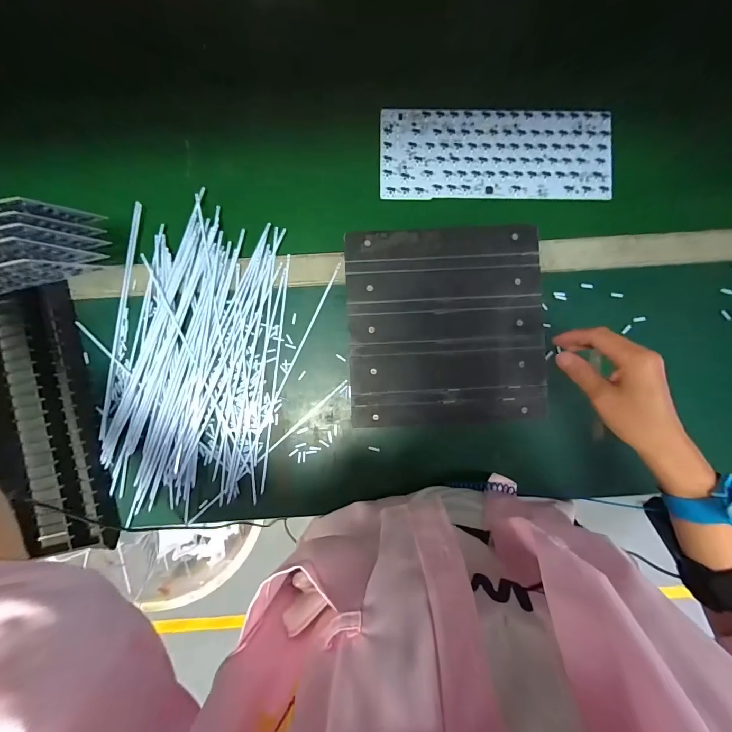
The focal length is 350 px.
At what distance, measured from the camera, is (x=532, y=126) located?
0.472 m

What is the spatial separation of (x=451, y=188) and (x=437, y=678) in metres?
0.499

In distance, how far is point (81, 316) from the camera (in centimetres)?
45.5

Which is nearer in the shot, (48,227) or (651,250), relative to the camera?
(48,227)

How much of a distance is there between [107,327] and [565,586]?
551 mm

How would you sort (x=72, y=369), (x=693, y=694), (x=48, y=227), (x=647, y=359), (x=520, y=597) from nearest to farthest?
(x=693, y=694) < (x=520, y=597) < (x=647, y=359) < (x=48, y=227) < (x=72, y=369)

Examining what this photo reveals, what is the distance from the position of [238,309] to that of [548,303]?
1.329ft

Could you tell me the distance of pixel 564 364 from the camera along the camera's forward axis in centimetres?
30.2

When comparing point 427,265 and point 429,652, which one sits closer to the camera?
point 429,652

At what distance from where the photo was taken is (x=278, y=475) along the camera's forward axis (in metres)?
0.447

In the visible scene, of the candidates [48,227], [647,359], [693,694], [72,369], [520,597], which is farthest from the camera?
[72,369]

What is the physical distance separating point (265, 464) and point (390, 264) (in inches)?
11.87

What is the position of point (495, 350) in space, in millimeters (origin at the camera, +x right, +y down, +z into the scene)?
(163, -19, 438)

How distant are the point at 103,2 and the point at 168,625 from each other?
2.361ft

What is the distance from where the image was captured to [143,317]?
0.453 metres

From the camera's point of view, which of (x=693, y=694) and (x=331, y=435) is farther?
(x=331, y=435)

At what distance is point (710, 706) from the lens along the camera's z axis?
15.0 centimetres

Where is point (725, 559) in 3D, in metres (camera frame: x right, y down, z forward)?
(0.251, 0.135, 0.242)

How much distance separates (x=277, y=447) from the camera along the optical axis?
0.450 m

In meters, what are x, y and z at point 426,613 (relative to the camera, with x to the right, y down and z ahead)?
(0.032, 0.131, 0.184)

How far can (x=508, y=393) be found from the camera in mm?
436

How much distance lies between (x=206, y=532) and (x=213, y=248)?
0.640 meters

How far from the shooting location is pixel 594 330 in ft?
0.934
